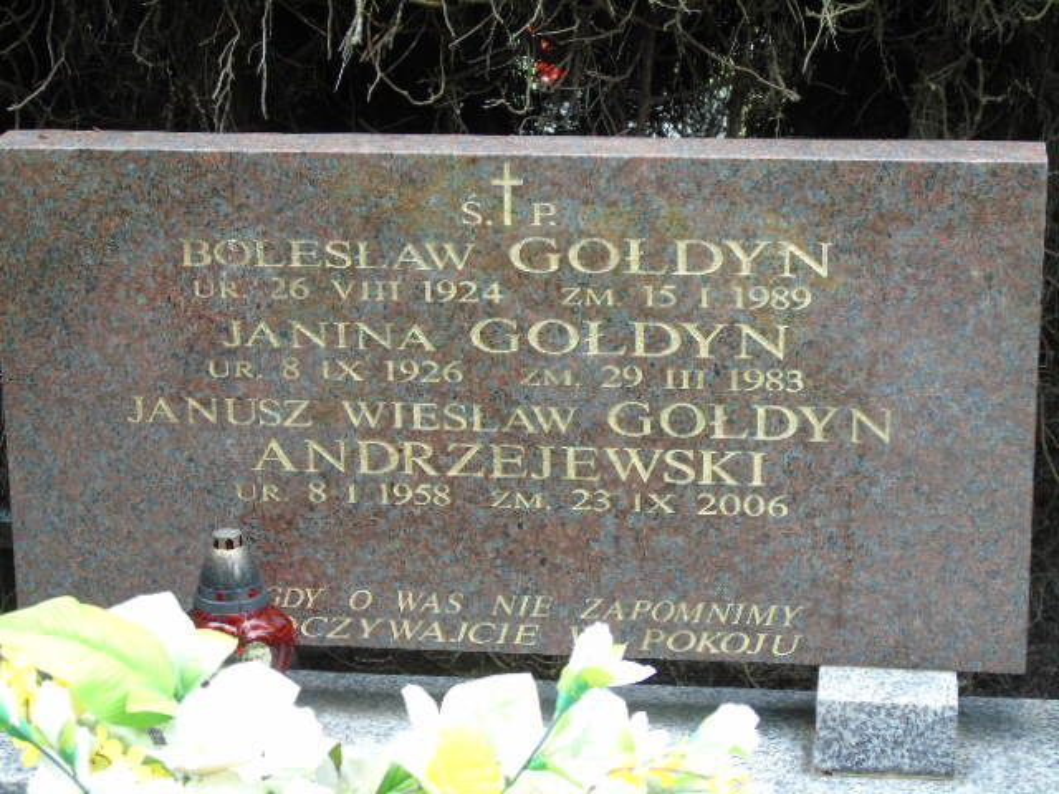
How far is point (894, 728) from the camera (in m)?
2.076
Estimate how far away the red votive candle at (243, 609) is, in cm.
210.3
